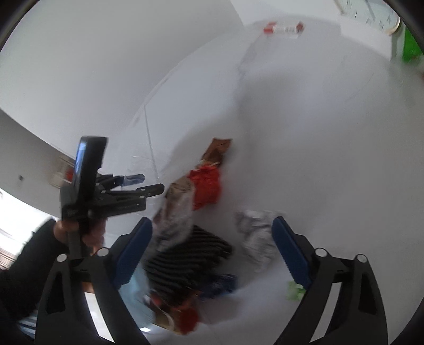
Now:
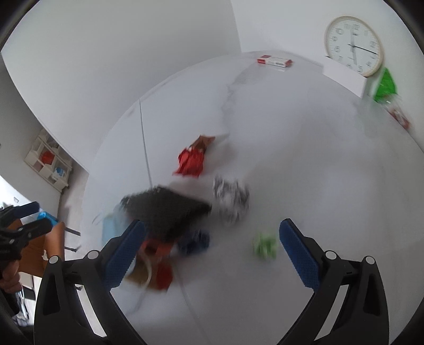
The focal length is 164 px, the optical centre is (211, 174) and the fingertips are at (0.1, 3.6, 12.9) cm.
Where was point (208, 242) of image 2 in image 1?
[235, 286]
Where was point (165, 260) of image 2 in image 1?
[189, 305]
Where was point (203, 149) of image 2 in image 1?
[218, 161]
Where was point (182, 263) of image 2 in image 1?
[209, 306]
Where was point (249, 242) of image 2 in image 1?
[282, 288]
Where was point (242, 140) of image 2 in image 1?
[265, 139]
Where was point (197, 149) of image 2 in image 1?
[210, 162]
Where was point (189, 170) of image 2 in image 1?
[202, 197]
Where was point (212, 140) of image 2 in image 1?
[228, 144]
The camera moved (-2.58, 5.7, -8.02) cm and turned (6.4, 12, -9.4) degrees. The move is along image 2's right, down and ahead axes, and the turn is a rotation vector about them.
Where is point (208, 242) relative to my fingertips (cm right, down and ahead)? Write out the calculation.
In image 1: (235, 286)
Lens distortion: too large to triangulate
Depth: about 22.6 cm
Right of the camera: about -0.4 cm
Down from the camera: about 10.1 cm
From the fingertips = (right, down, depth) - fingertips = (-0.4, 10.1, 22.6) - (0.1, 3.6, 12.9) = (-0.5, 6.5, 9.7) cm
Would closing now pinch that exact spot? no
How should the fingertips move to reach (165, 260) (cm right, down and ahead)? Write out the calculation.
In image 1: (189, 305)
Lens distortion: too large to triangulate
Depth: about 21.5 cm
Right of the camera: about -6.9 cm
Down from the camera: about 12.9 cm
From the fingertips = (right, down, depth) - fingertips = (-6.9, 12.9, 21.5) - (0.1, 3.6, 12.9) = (-7.0, 9.3, 8.6) cm
Would closing now pinch that exact spot? no
